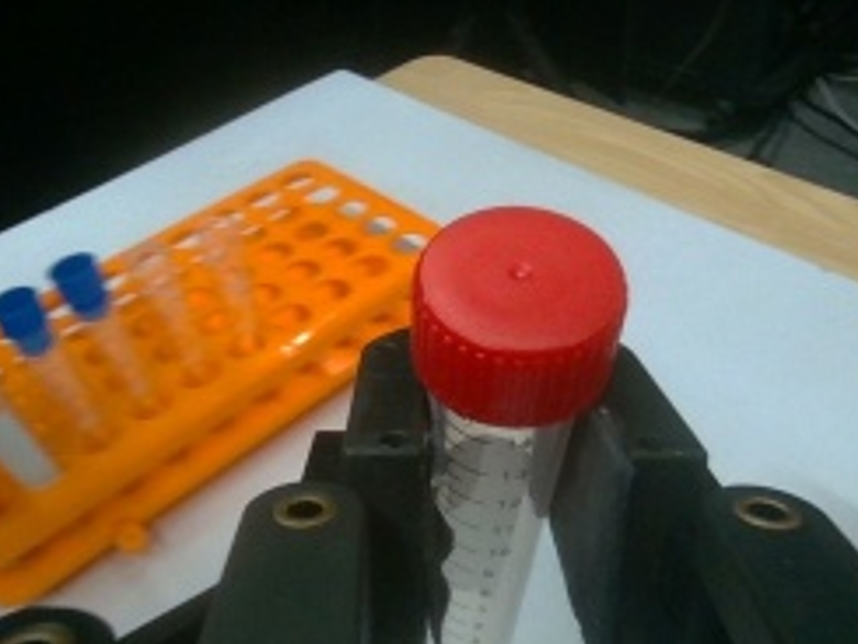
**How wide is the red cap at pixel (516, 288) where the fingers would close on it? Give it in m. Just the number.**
0.020

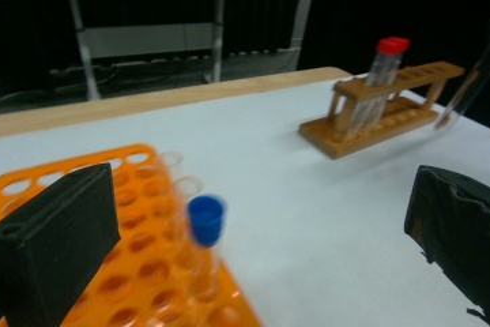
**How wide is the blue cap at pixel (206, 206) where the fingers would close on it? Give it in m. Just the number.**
0.013

